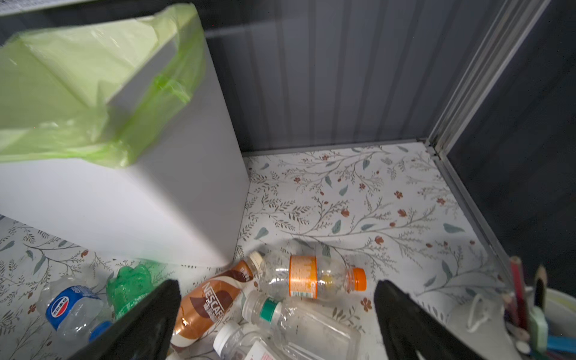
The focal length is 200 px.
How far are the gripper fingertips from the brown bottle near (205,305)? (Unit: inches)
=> around 10.1 in
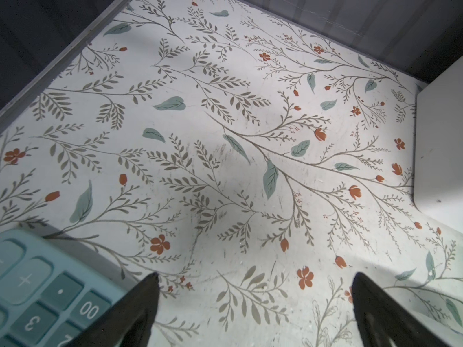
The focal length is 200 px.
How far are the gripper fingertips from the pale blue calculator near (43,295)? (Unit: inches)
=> around 5.3 in
